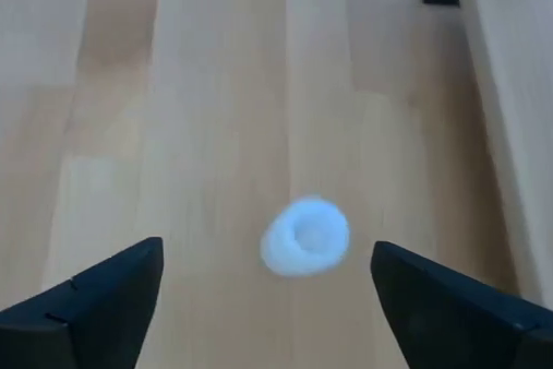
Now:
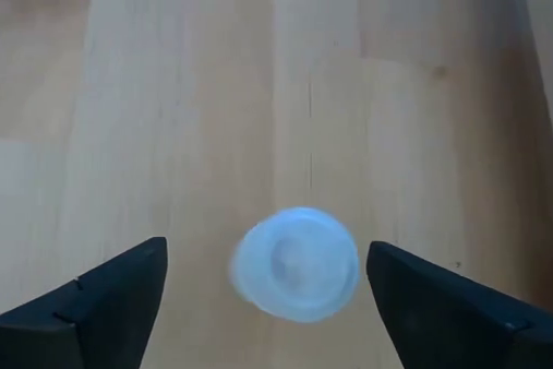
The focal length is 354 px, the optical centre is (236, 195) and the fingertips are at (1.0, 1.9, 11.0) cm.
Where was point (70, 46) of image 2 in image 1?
[140, 88]
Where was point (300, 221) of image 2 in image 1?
[309, 210]
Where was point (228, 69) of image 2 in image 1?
[253, 101]
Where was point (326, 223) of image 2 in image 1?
[326, 211]
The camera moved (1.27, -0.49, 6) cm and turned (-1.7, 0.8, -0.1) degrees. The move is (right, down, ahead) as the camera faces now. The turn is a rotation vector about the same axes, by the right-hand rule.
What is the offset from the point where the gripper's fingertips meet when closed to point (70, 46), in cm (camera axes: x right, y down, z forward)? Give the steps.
In image 1: (140, 88)
Lens distortion: small
Without the rotation = (140, 88) rotated by (1.7, -0.8, 0.1) degrees = (134, 76)
Disparity in x = 134 - 70 = 64 px
Pixels from centre = 134 - 236 = -102 px
Depth = (focal length * move right - pixels from centre * move ahead) / disparity = (354 * 1.27 - (-102) * 6) / 64 = (449.58 - (-612)) / 64 = 1061.58 / 64 = 16.6 cm
Right of the camera: about -7.9 cm
Down from the camera: about -7.1 cm
Offset = (right, down, depth) - fingertips = (-7.9, -7.1, 16.6) - (1.0, 1.9, 11.0) = (-8.9, -9.0, 5.6) cm
Would the fingertips close on that exact spot? no
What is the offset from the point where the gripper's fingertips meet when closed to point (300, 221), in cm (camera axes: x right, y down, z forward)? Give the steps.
In image 1: (309, 210)
Lens distortion: small
Without the rotation = (309, 210) rotated by (1.7, -0.8, 0.1) degrees = (304, 200)
Disparity in y = 200 - 221 = -21 px
Pixels from centre = 200 - 195 = 5 px
Depth = (focal length * move down - pixels from centre * move ahead) / disparity = (354 * (-0.49) - 5 * 6) / (-21) = (-173.46 - 30) / (-21) = -203.46 / (-21) = 9.7 cm
Right of the camera = (x - centre x) * depth / focal length = (300 - 236) * 9.7 / 354 = 1.8 cm
Down from the camera = (y - centre y) * depth / focal length = (221 - 195) * 9.7 / 354 = 0.7 cm
Offset = (right, down, depth) - fingertips = (1.8, 0.7, 9.7) - (1.0, 1.9, 11.0) = (0.8, -1.2, -1.3) cm
Would the fingertips close on that exact spot? maybe
